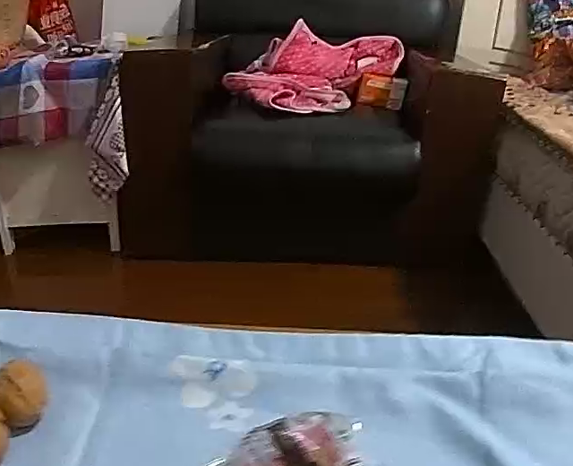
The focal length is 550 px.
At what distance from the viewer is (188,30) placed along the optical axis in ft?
5.791

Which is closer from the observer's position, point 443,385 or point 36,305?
point 443,385

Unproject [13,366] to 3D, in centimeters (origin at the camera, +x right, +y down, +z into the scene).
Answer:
(-14.9, 5.9, 26.3)

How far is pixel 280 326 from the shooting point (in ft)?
3.847

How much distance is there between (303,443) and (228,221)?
3.751 feet

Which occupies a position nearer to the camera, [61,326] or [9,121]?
[61,326]

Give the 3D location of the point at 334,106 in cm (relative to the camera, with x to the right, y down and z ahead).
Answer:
(10.9, -32.5, 138.9)

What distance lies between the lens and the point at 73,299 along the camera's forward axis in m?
1.279

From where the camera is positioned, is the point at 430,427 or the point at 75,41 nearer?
the point at 430,427

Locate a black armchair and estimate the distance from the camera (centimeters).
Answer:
[308, 135], 128.5 centimeters

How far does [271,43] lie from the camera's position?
60.50 inches

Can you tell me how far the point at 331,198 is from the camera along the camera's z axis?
1309mm

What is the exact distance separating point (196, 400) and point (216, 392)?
0.037 feet

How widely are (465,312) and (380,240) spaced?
0.277 metres

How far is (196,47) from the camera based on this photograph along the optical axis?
1.249m

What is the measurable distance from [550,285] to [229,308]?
69.0 cm

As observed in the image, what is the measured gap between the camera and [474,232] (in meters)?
1.352

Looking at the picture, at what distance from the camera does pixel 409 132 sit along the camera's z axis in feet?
4.518
